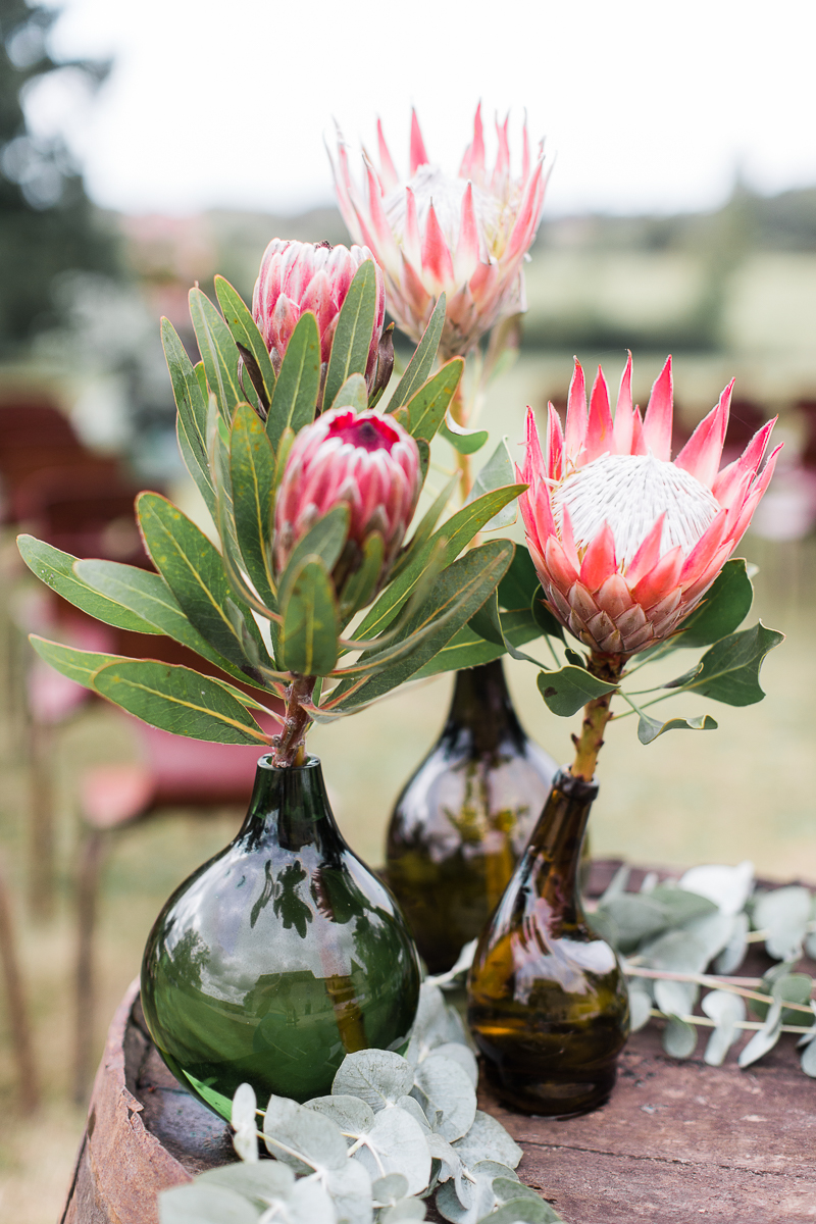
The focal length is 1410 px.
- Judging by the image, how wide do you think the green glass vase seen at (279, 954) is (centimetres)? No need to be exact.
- ~12 centimetres
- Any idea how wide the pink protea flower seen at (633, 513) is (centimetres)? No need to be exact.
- ~14 centimetres
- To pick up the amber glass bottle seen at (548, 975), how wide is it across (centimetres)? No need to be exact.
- ~8 centimetres
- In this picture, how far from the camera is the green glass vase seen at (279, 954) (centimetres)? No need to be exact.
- ~63 centimetres
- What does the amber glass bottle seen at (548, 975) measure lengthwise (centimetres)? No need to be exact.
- ~17 centimetres
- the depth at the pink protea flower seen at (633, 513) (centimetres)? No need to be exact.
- ~63 centimetres
